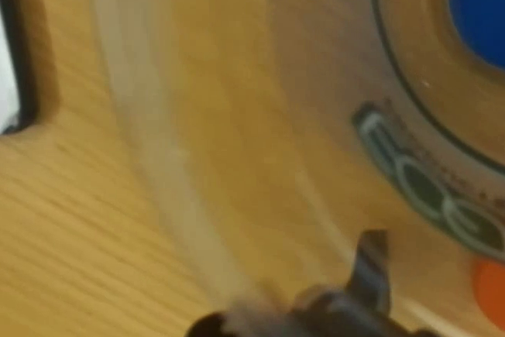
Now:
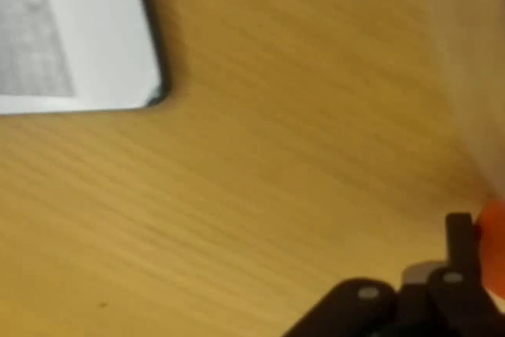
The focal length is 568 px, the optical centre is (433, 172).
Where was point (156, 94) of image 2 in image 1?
[13, 121]
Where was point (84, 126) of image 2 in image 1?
out of view
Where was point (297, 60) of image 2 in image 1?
[181, 95]
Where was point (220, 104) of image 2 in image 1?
[93, 138]
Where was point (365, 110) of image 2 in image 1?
[257, 153]
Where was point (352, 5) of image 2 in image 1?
[244, 39]
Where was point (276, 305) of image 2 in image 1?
out of view
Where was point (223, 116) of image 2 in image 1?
[97, 151]
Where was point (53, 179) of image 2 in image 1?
out of view
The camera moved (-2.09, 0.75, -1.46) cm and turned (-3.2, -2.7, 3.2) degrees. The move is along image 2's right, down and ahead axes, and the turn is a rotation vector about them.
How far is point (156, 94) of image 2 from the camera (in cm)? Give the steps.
Match in image 1: (13, 121)
Lens distortion: small
Corrected for the turn = (13, 121) rotated by (3.2, 2.7, -3.2) degrees = (48, 113)
Disparity in x = 48 - 156 = -108 px
Pixels from centre = 48 - 433 = -385 px
Depth = (focal length * move right - pixels from centre * move ahead) / disparity = (568 * (-2.09) - (-385) * (-1.46)) / (-108) = (-1187.12 - 562.1) / (-108) = -1749.22 / (-108) = 16.2 cm
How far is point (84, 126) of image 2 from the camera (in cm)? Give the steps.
Match in image 1: out of view, so can't triangulate
Depth: about 17.7 cm
